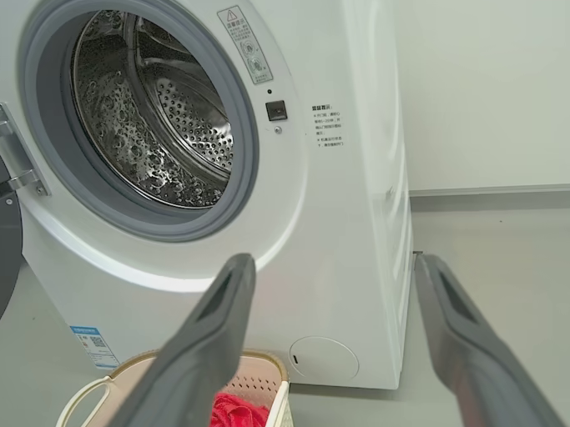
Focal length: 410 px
Q: For my depth test, please say which of the spot at column 558, row 220 and the spot at column 506, row 412 is the farther object. Reply in plain English.
A: Of the spot at column 558, row 220 and the spot at column 506, row 412, the more remote from the camera is the spot at column 558, row 220.
Q: How far is the spot at column 164, row 326 from me, looking through this camera? Reply in plain English.
A: The distance from the camera to the spot at column 164, row 326 is 638 mm.
Q: Can you tell how far the spot at column 85, row 191 is from the camera? Reply in plain English.
A: The distance from the camera to the spot at column 85, row 191 is 577 mm.
Q: Say which is nearer to the lens: the spot at column 335, row 424 or the spot at column 99, row 7. Reply in plain English.
A: Between the spot at column 335, row 424 and the spot at column 99, row 7, the one closer to the camera is the spot at column 99, row 7.
Q: If I'm looking through this camera, how far away is the spot at column 105, row 114? Reply in plain English.
A: The estimated depth of the spot at column 105, row 114 from the camera is 672 mm.
Q: How much distance lies between the spot at column 164, row 326 and the spot at column 85, row 191, point to point? Reply in plain English.
A: The distance separating the spot at column 164, row 326 and the spot at column 85, row 191 is roughly 229 mm.
Q: How far are the spot at column 558, row 220 and the spot at column 335, row 424 from each other? Reply in plain English.
A: The distance of the spot at column 558, row 220 from the spot at column 335, row 424 is about 726 mm.
